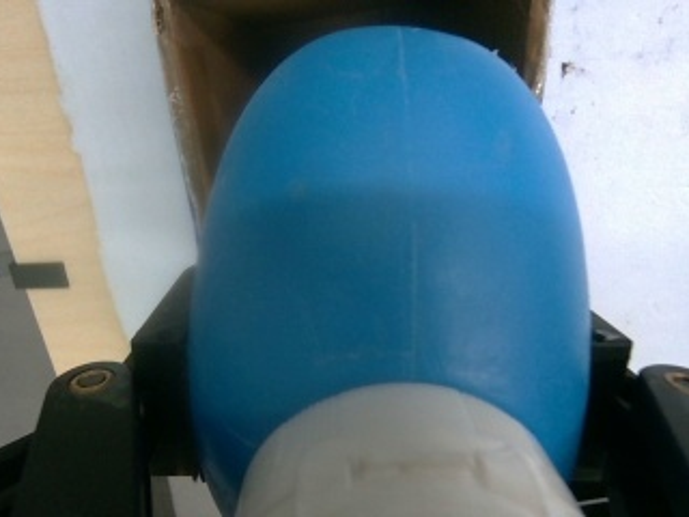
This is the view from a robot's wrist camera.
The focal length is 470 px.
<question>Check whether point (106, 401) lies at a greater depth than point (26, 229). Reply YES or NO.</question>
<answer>NO</answer>
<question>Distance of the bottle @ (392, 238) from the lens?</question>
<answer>From the lens, the bottle @ (392, 238) is about 6.4 cm away.</answer>
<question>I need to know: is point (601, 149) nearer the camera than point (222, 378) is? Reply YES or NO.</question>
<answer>NO</answer>
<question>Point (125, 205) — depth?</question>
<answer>In camera coordinates, point (125, 205) has a depth of 30.5 cm.</answer>
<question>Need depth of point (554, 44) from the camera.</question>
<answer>From the lens, point (554, 44) is about 27.1 cm away.</answer>
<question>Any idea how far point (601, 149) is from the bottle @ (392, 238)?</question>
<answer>The distance of point (601, 149) from the bottle @ (392, 238) is about 27.9 cm.</answer>
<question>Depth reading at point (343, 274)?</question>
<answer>In camera coordinates, point (343, 274) has a depth of 6.3 cm.</answer>
